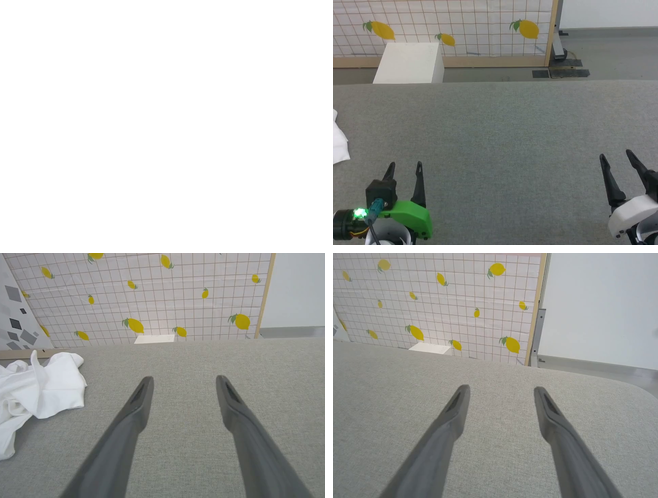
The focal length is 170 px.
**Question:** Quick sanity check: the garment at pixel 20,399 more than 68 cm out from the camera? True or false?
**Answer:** False

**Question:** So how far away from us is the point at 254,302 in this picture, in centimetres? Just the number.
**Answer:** 78.8

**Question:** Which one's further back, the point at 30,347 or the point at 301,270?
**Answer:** point at 30,347

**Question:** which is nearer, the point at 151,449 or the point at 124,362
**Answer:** point at 151,449

